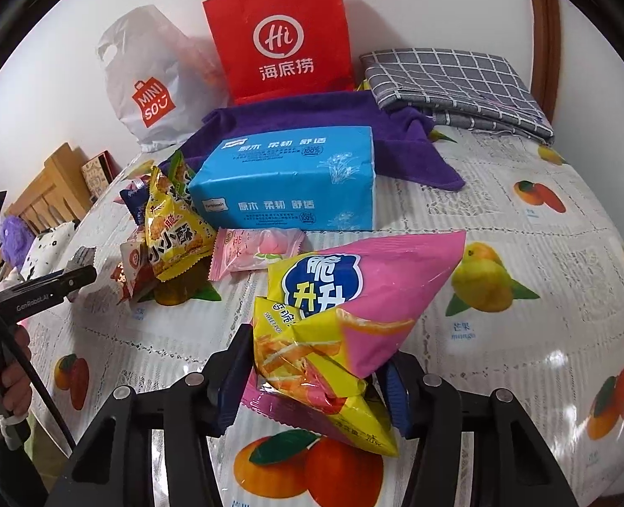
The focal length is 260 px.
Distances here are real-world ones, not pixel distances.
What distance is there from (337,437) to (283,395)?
0.030 metres

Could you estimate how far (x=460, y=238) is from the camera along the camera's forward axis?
0.081 metres

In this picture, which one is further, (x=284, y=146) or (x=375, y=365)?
(x=284, y=146)

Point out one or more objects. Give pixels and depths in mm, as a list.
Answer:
- pink-and-yellow crinkly chip bag [350, 310]: 79 mm
- blue tissue pack [292, 181]: 182 mm

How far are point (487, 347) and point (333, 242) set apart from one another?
13.9 cm

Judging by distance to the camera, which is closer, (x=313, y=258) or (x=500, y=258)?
(x=313, y=258)

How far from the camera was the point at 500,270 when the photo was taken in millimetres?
159

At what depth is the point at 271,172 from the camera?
0.182 meters

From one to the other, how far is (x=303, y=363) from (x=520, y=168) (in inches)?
13.95

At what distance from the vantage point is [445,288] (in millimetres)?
159

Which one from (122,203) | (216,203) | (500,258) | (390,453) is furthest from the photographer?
(122,203)

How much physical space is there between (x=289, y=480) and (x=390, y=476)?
0.179 feet

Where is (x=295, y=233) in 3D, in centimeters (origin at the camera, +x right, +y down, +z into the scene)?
(-1.3, -1.6, 20.5)

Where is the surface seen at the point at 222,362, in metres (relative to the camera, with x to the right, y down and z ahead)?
(-0.032, 0.038, 0.081)

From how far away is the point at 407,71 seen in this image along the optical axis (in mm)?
354

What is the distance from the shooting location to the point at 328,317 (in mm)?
80

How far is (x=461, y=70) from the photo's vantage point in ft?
1.119

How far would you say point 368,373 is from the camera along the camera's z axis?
8.0 cm
